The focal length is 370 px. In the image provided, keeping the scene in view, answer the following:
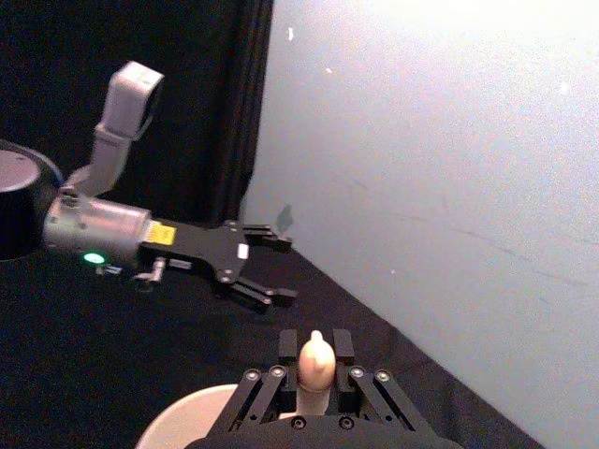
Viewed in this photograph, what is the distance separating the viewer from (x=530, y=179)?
40.5cm

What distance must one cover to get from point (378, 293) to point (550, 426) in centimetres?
26.9

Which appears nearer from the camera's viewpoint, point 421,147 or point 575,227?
point 575,227

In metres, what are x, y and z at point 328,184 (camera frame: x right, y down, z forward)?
(0.058, -0.077, 0.710)

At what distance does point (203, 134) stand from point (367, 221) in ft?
1.763

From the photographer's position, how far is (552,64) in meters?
0.388

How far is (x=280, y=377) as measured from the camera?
13.0cm

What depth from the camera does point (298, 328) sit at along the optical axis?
0.495 m

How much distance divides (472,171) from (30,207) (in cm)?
47.1

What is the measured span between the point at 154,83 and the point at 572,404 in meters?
0.479

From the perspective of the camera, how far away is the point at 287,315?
0.524m

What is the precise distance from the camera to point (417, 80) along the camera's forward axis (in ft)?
1.756

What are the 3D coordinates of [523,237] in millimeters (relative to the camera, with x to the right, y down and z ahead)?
(253, 14, 409)

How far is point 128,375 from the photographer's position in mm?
350

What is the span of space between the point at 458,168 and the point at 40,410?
50.7 centimetres

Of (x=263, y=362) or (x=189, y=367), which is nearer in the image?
(x=189, y=367)

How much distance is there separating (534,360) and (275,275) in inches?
15.47

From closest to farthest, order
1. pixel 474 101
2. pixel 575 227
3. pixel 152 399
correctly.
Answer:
pixel 152 399
pixel 575 227
pixel 474 101

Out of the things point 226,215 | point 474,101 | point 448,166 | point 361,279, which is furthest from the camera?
point 226,215

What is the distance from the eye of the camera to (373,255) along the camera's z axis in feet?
1.974

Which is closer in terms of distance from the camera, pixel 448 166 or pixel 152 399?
pixel 152 399

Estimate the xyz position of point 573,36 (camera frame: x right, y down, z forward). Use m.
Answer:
(0.281, -0.192, 0.374)

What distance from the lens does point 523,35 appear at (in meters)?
0.413
